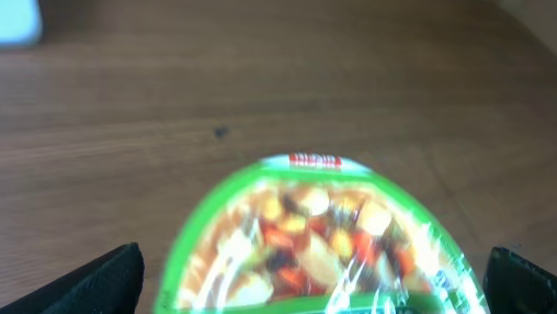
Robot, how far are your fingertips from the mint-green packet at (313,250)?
The fingertips are 0.3 cm from the mint-green packet at (313,250).
